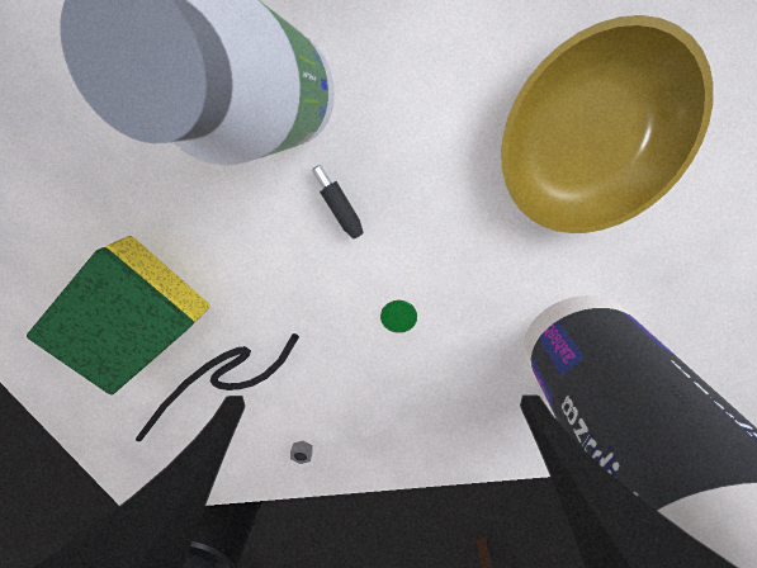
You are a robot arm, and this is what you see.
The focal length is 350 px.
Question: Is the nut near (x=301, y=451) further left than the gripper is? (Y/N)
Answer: Y

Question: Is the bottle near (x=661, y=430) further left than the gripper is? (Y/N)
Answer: N

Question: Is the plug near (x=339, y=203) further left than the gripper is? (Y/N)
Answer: Y

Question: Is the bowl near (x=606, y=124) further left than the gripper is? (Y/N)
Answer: N

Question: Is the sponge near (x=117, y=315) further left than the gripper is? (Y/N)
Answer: Y

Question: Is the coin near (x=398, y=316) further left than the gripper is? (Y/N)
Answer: N

